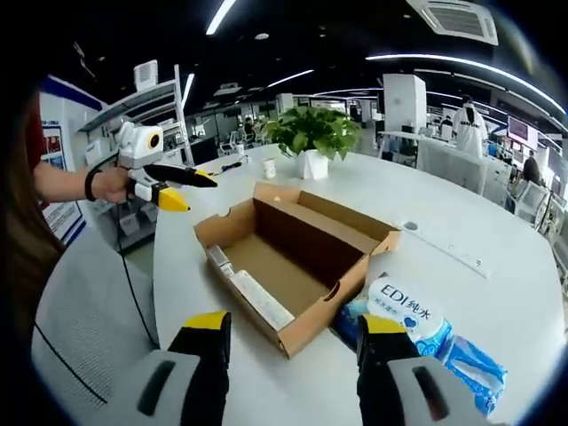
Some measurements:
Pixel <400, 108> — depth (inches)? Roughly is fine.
I'd say 150 inches.
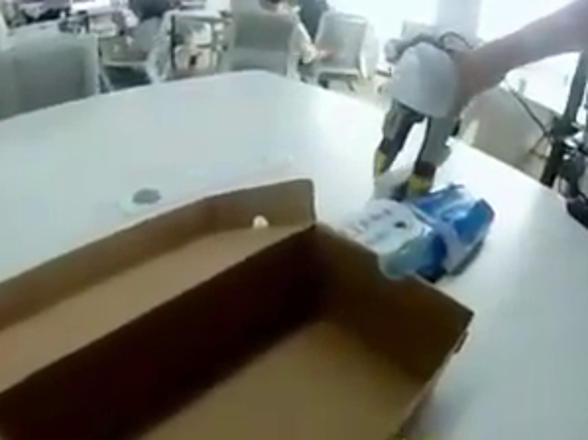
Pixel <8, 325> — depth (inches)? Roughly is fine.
I'd say 11 inches.
